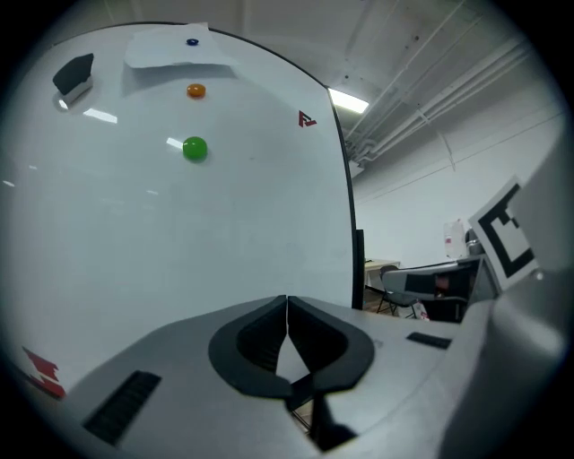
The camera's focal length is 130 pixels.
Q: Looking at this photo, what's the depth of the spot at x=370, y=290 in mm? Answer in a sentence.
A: In this image, the depth of the spot at x=370, y=290 is roughly 2905 millimetres.
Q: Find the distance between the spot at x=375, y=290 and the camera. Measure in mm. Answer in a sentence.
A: Measured from the camera, the spot at x=375, y=290 is 2814 millimetres away.
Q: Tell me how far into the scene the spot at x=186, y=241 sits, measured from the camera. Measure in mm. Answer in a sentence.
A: The spot at x=186, y=241 lies at roughly 128 millimetres from the camera.
